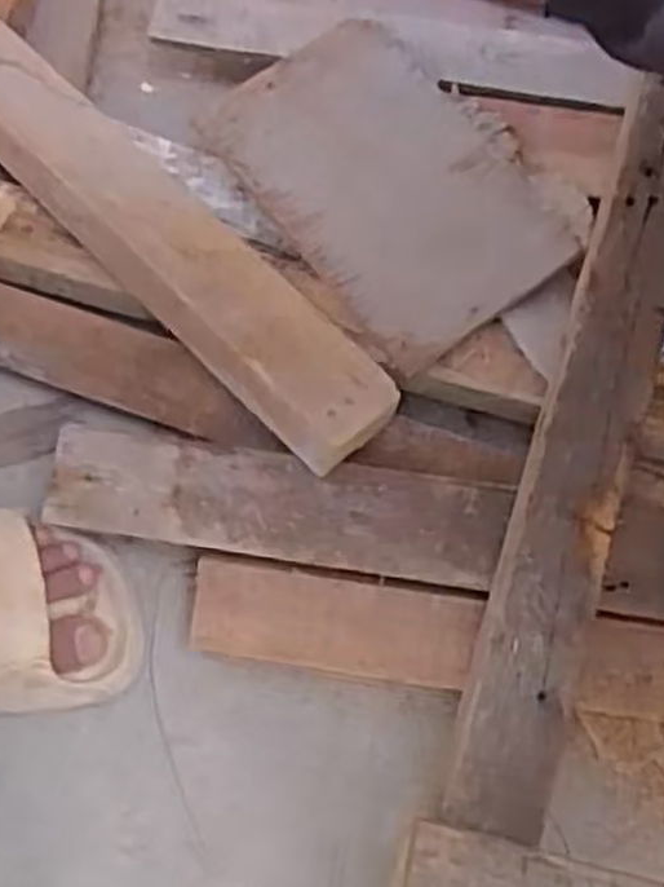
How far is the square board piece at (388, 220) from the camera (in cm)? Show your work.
Edges: (286, 58), (503, 312)
Physical size: about 23.5 cm
Size in pixels = sqrt((503 - 286)^2 + (312 - 58)^2) = 334 px
Focal length: about 1040 px
Depth = focal length * physical size / size in pixels = 1040 * 23.5 / 334 = 73.2 cm
